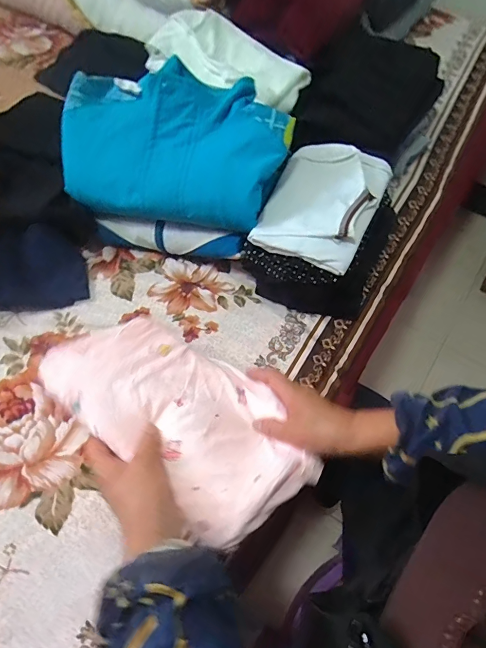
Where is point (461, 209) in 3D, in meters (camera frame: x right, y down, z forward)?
(0.757, -0.386, 1.343)

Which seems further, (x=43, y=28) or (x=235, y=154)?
(x=43, y=28)

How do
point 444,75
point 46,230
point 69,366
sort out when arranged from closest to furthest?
point 69,366, point 46,230, point 444,75

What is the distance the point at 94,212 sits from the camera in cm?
62.7

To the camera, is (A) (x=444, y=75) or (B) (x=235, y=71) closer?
(B) (x=235, y=71)

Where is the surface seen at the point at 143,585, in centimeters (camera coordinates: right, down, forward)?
(-7.2, 18.9, 26.9)

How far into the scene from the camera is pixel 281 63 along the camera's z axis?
69.7 cm

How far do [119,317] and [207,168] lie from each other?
0.238 m

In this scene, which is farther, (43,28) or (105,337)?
(43,28)

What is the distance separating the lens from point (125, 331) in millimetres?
483

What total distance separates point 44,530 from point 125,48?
0.876 metres

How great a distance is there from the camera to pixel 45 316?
1.909ft

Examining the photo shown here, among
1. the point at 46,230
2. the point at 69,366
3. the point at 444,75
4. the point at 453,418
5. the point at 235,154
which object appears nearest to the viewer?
the point at 453,418

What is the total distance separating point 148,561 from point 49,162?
628mm

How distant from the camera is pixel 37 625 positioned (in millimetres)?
385

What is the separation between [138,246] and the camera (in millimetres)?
627

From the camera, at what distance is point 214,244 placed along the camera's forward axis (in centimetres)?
58.6

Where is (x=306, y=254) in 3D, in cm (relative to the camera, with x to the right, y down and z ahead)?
(8.2, -8.5, 49.9)

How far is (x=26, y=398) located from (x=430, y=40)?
1.135m

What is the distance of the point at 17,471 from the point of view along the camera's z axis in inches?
18.39

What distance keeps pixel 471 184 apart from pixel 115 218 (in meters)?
1.208

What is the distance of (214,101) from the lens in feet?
1.859

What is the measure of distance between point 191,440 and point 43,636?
25.0 centimetres
